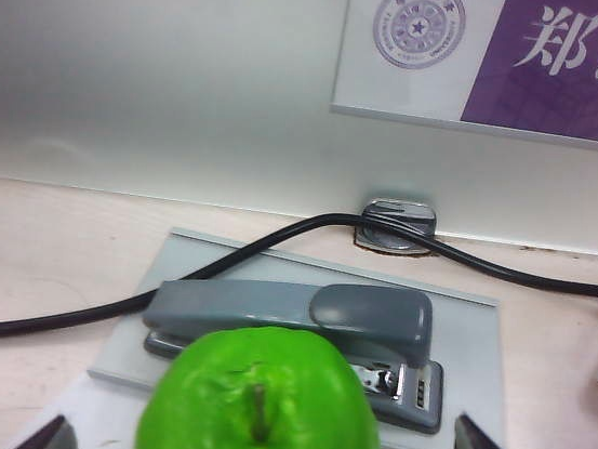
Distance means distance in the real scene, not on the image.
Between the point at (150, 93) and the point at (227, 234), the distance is 8.6 centimeters.
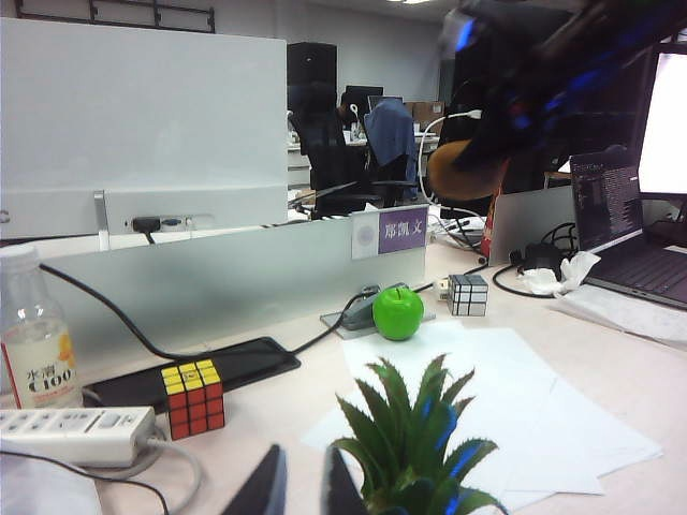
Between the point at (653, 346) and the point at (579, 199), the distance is 36.1 centimeters.
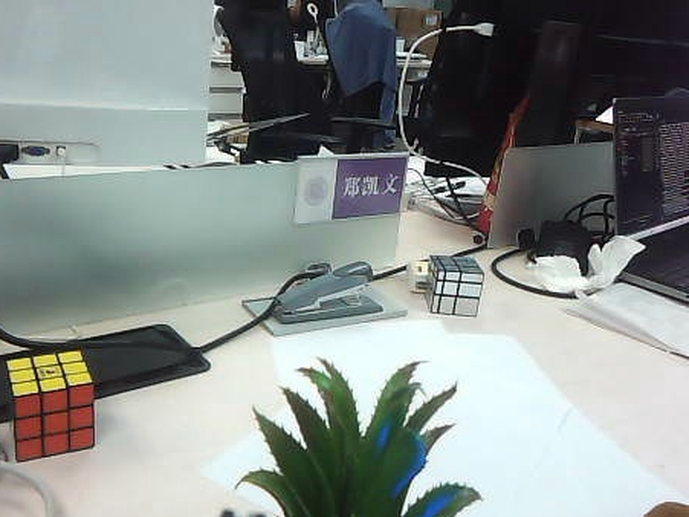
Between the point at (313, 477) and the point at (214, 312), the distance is 56.7 centimeters.
